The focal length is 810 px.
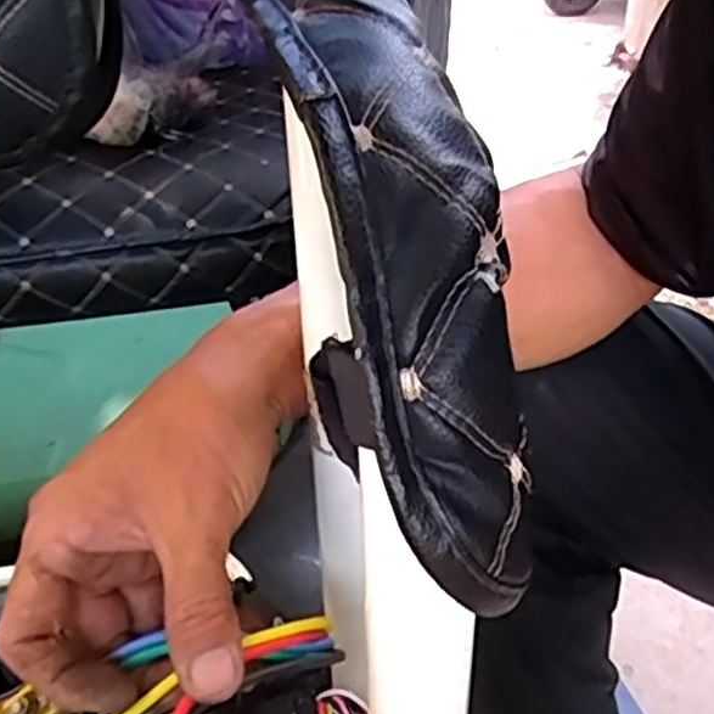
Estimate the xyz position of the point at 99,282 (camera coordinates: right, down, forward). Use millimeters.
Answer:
(-203, -59, 658)

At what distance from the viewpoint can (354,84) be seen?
20.4 centimetres

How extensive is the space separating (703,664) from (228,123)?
0.83 m

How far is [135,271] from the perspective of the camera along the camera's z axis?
0.66 m

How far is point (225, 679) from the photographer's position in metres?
0.30

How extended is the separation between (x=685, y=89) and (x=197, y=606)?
0.941 feet

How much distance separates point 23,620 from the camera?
0.995ft

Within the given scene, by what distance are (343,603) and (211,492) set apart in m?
0.15

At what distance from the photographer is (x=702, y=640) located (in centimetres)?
99.5

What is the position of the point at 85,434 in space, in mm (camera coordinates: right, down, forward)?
(-251, 72, 781)

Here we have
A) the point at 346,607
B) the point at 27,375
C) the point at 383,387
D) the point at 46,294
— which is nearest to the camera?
the point at 383,387

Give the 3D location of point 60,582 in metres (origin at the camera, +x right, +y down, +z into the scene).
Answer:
(-0.108, 0.082, 0.309)

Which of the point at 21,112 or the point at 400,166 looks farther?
the point at 21,112

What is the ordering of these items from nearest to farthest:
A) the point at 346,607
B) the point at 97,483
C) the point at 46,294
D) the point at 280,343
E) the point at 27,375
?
the point at 97,483, the point at 280,343, the point at 346,607, the point at 46,294, the point at 27,375

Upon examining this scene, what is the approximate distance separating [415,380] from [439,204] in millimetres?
42

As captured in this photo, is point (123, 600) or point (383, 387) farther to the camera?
point (123, 600)

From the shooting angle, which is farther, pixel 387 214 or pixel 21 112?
pixel 21 112

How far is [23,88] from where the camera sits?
0.30 meters

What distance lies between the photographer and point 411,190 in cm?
19.3

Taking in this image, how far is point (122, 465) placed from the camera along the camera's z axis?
1.015 ft

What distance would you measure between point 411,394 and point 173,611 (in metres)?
0.16

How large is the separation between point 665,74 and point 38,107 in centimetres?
26.1

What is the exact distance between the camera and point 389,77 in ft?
0.68
